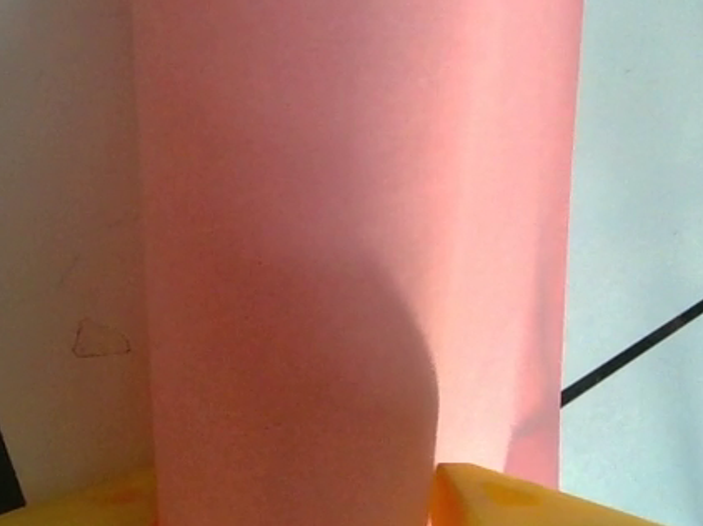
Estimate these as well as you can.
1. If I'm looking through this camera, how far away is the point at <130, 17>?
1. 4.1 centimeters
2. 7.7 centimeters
2. 7.7 centimeters
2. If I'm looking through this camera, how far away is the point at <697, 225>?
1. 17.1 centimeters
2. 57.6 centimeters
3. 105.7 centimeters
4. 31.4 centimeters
1. 17.1 centimeters
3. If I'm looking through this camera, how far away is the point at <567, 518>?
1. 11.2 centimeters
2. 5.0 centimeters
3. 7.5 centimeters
3. 7.5 centimeters
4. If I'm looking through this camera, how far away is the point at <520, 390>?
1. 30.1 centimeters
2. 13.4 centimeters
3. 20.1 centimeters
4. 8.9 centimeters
2. 13.4 centimeters
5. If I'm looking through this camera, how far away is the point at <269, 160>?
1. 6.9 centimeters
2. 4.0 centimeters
1. 6.9 centimeters
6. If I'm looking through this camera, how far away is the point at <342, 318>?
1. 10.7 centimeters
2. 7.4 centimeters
2. 7.4 centimeters
